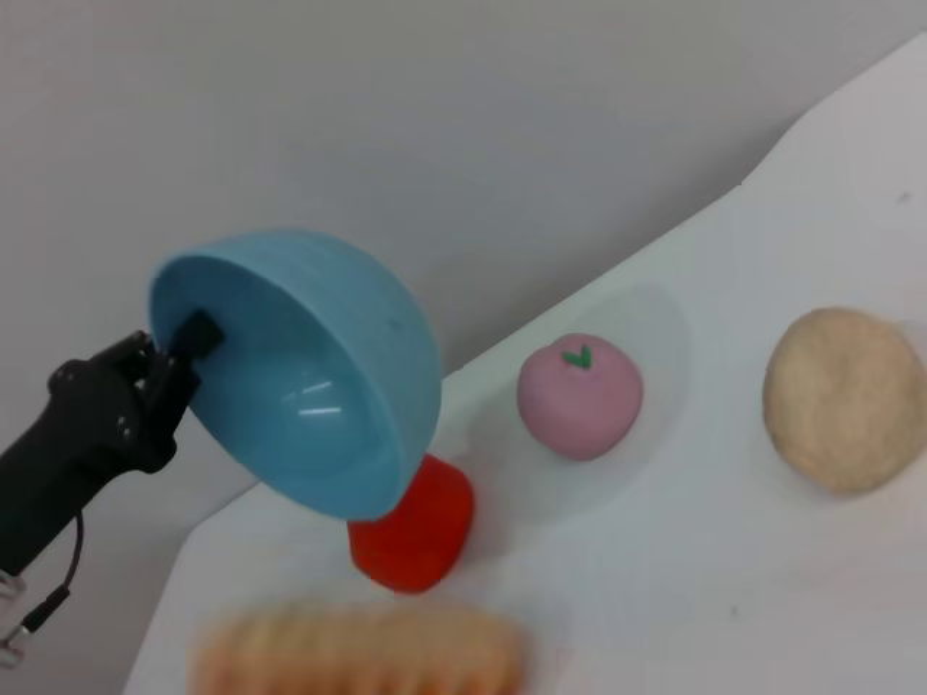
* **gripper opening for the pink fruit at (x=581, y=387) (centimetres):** 7
